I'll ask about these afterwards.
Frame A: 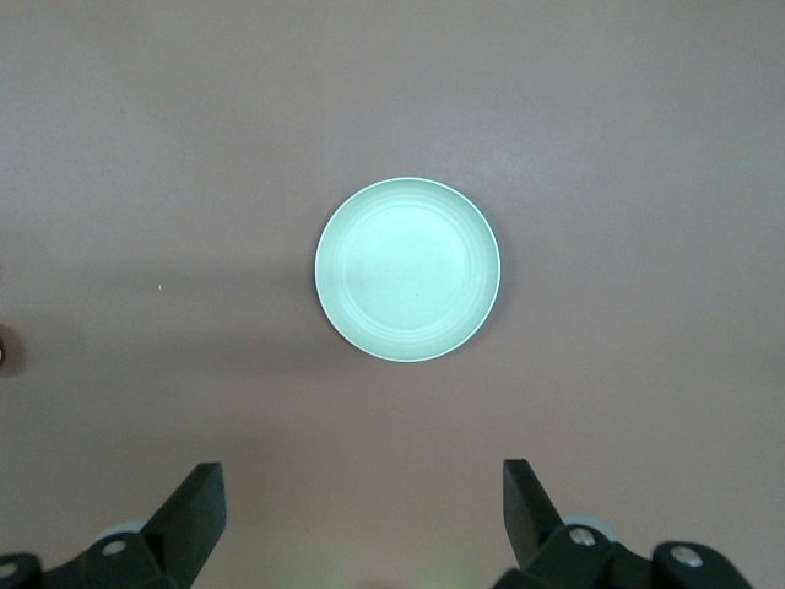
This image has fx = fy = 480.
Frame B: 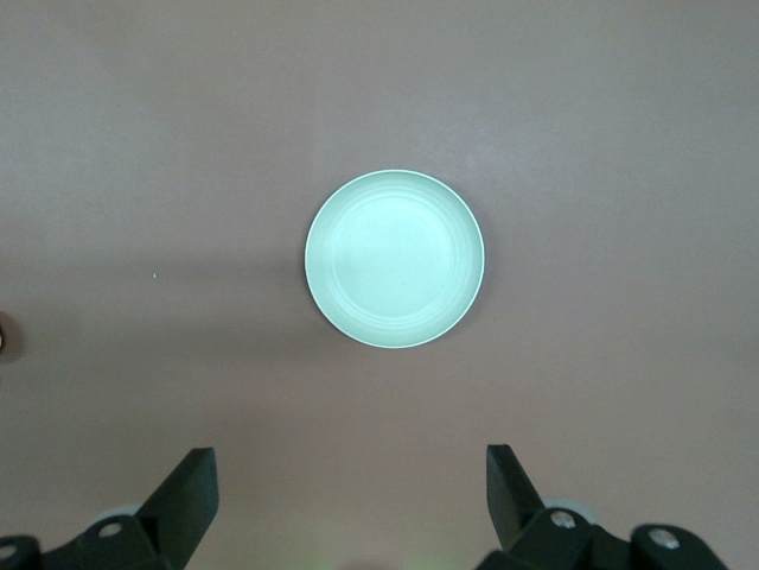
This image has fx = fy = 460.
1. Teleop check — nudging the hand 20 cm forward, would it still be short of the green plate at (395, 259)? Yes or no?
Yes
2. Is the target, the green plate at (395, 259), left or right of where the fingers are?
Right
